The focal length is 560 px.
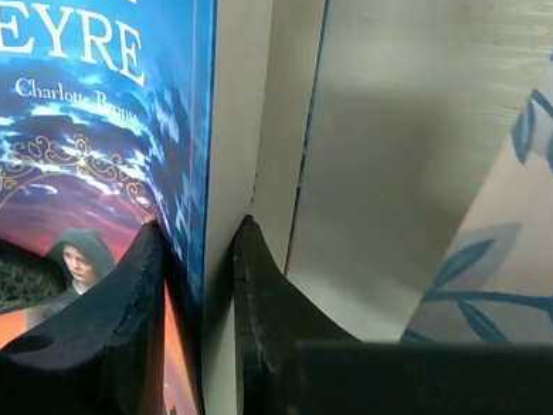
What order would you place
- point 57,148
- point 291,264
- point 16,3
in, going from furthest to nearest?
point 291,264 > point 57,148 > point 16,3

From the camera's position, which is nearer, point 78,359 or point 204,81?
point 78,359

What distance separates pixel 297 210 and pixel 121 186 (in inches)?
1.89

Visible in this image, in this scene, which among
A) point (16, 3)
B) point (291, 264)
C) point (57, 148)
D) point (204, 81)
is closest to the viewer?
point (204, 81)

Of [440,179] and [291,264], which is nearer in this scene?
[440,179]

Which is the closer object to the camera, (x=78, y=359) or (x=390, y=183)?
(x=78, y=359)

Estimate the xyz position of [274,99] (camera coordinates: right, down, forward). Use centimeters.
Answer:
(-0.1, -2.8, 14.4)

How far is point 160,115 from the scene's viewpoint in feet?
0.385

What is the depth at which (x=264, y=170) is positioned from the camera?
0.158 metres

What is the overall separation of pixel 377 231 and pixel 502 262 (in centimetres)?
3.0

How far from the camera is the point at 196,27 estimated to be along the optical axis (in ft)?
0.321

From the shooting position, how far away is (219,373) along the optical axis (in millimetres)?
144

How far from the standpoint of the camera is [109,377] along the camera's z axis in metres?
0.070

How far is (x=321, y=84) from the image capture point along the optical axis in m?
0.133

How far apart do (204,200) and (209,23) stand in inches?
1.42

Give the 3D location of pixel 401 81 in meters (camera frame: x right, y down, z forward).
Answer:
(0.026, -0.027, 0.119)

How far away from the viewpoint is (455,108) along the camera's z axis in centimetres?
11.5

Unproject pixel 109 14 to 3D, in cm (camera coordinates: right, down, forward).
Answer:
(-3.6, -4.2, 11.7)

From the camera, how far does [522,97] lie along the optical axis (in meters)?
0.106

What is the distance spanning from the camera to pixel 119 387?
0.247 ft

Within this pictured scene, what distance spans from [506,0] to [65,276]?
14.2 cm

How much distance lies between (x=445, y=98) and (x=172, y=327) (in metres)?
0.086
